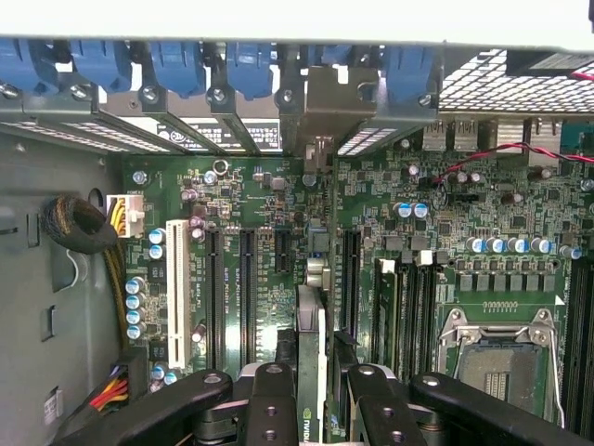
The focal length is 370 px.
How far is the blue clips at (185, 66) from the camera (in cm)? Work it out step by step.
True size ≈ 1.2 cm
Edges: (155, 72), (203, 63)
Apparent size = √((203 − 155)² + (72 − 63)²) = 49 px
Distance from the camera = focal length × true size ÷ apparent size = 370 × 1.2 ÷ 49 = 9.1 cm
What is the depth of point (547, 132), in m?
0.19
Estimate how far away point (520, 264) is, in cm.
22.4
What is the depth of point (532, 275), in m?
0.22
